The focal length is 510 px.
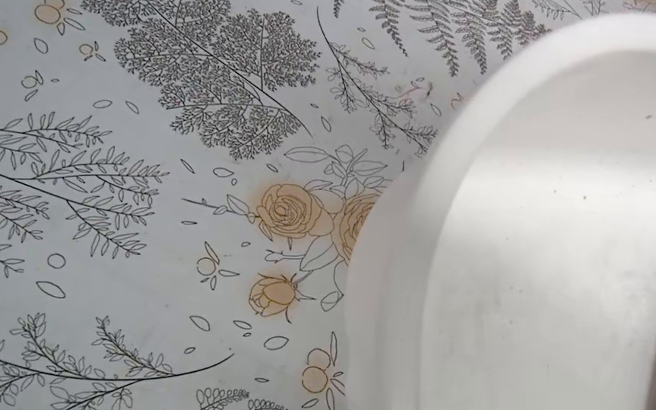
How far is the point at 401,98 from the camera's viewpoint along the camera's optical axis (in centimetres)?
27.5

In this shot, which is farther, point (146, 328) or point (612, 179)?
point (146, 328)

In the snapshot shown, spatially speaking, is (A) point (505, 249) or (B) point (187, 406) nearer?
(A) point (505, 249)

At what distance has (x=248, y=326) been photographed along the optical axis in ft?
0.672

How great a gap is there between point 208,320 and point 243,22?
0.481 ft

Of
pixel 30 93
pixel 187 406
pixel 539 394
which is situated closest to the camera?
pixel 539 394

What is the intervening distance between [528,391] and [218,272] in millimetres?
129

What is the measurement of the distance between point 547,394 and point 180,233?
0.501 feet

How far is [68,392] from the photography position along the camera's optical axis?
184 mm

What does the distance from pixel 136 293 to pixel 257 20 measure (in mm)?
146

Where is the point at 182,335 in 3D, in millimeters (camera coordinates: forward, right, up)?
(199, -54, -48)

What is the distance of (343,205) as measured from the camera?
0.783 ft

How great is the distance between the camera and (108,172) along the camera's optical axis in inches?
8.98

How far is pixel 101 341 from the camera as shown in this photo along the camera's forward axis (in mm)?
195

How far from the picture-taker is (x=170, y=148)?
0.781 ft

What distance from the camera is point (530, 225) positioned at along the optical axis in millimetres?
146

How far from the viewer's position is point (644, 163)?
0.494 ft

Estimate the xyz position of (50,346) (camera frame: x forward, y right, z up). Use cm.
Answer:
(19.1, -9.8, -4.9)

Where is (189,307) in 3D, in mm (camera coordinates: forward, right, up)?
(205, -53, -39)

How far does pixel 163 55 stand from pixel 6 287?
4.63 inches

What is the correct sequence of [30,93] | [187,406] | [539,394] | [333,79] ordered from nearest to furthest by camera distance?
[539,394] < [187,406] < [30,93] < [333,79]

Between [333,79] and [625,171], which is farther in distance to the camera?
[333,79]

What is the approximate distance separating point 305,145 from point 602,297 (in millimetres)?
148
